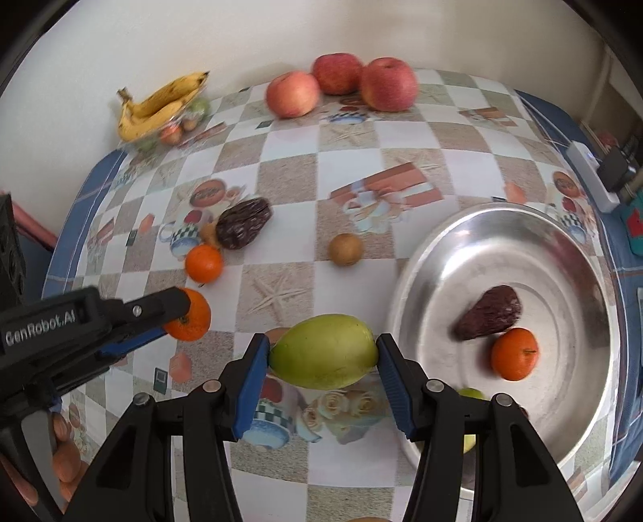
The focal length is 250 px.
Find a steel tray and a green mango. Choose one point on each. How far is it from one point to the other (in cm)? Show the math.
Steel tray: pixel (462, 225), depth: about 15.8 cm
Green mango: pixel (324, 351), depth: about 10.3 cm
Offset in the image plane: about 12.5 cm
Depth offset = 15.8 - 10.3 = 5.5 cm
Straight-line distance = sqrt(offset in the image plane^2 + depth offset^2) = sqrt(12.5^2 + 5.5^2) = 13.7 cm
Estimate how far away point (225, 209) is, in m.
0.24
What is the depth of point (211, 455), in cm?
4.7
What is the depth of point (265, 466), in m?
0.15
